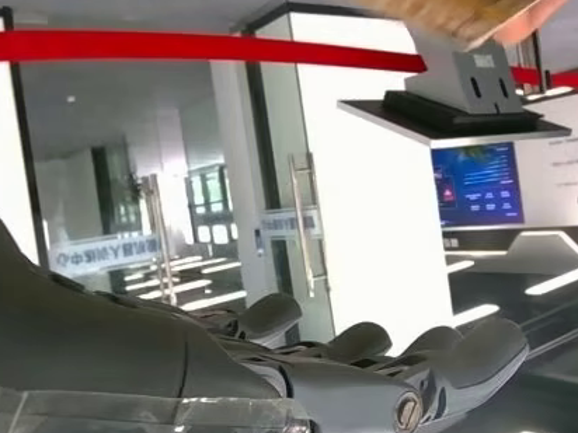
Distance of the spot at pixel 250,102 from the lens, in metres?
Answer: 3.800 metres.
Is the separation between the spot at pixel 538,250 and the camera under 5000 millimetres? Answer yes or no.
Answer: No.
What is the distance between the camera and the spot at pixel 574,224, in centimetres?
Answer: 665.7 centimetres.
